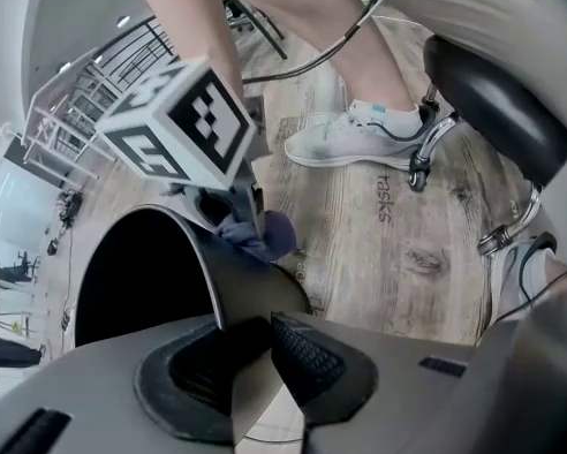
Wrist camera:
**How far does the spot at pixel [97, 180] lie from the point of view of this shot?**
96.6 centimetres

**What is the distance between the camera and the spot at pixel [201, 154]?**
8.7 centimetres

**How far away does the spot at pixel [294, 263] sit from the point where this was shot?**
32.0 centimetres

